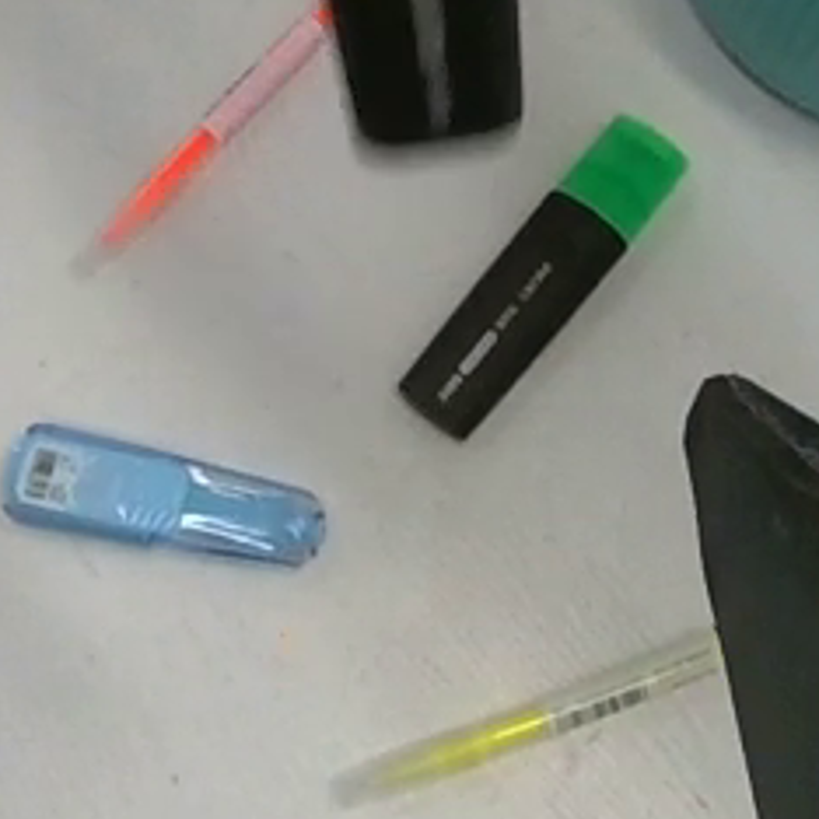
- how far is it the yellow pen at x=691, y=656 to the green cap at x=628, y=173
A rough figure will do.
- 0.13 m
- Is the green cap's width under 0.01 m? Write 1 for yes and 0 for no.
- 0
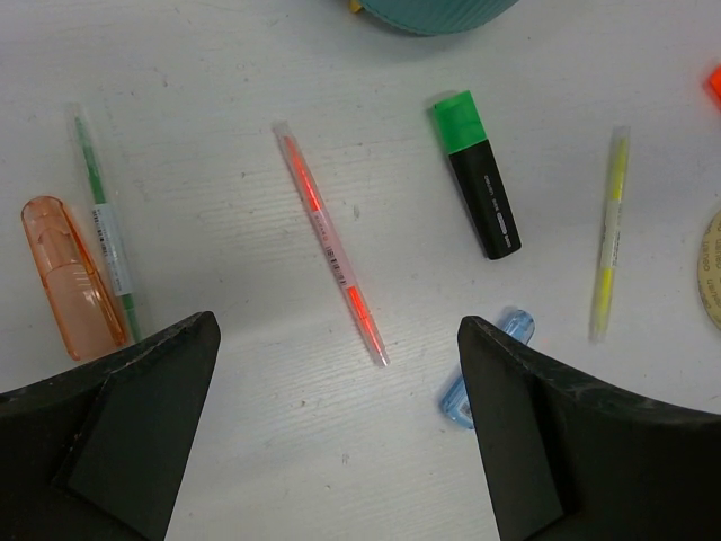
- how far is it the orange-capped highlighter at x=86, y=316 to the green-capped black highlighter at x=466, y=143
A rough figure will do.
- 0.23 m
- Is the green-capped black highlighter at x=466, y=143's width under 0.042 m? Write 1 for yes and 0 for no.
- 1
